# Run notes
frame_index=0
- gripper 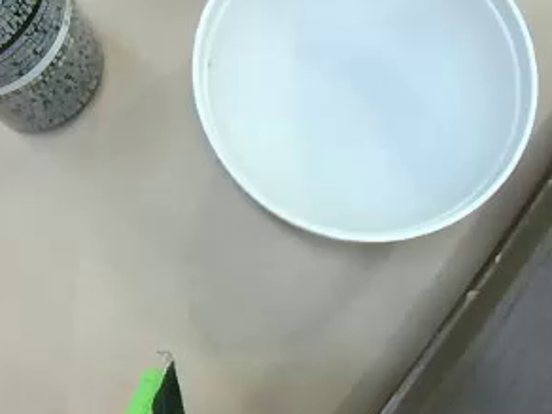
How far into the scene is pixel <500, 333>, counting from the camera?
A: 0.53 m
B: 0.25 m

B

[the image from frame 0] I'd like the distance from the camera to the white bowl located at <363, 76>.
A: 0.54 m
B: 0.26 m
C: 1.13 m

B

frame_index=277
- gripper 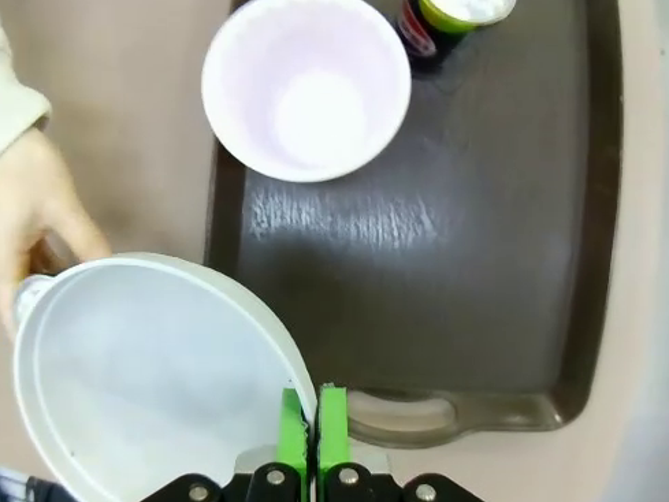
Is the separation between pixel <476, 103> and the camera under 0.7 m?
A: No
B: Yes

B

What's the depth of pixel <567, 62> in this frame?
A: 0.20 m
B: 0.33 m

B

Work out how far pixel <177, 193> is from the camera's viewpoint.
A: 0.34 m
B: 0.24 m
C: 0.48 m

A

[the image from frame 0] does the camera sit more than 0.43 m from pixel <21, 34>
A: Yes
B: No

B

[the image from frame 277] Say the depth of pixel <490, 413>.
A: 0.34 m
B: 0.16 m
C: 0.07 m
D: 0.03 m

A

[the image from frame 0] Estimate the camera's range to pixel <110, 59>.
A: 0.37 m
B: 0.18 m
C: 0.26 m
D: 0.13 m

C

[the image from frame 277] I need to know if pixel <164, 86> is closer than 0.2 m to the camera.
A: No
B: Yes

A

